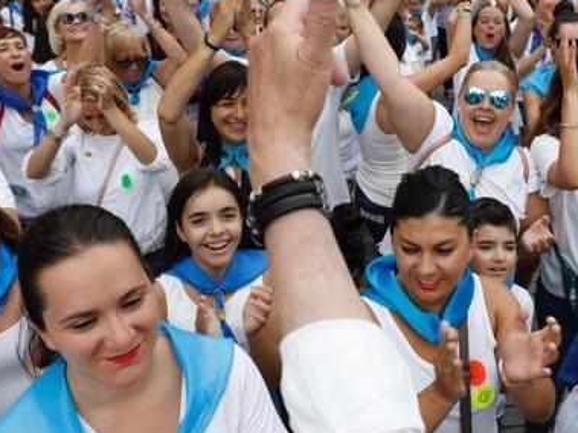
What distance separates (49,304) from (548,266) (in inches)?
112

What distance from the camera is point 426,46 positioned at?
23.5 feet

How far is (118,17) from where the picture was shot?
299 inches

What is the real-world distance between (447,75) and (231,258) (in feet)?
7.11

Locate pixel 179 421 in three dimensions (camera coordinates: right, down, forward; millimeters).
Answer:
(-296, 580, 1938)

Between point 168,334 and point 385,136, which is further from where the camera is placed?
point 385,136

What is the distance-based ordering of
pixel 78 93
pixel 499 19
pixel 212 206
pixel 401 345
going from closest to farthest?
pixel 401 345 → pixel 212 206 → pixel 78 93 → pixel 499 19

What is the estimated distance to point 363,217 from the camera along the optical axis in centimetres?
459

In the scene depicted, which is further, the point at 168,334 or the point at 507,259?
the point at 507,259

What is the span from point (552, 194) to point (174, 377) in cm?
259

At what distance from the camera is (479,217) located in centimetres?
324

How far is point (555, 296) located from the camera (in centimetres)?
369

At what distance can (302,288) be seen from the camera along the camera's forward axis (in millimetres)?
973

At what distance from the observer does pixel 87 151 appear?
4.15m

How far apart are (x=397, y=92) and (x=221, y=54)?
1.75 m

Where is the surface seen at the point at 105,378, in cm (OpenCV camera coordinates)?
(-48, 44, 188)

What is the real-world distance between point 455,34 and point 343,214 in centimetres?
160

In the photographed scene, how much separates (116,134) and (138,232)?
0.61 meters

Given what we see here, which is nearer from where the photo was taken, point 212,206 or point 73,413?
point 73,413

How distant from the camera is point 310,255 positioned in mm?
1011

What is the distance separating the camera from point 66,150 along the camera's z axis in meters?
4.23

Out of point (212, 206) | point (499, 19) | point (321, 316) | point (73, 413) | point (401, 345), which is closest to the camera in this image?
point (321, 316)

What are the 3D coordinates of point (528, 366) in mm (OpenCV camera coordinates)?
(799, 501, 2071)
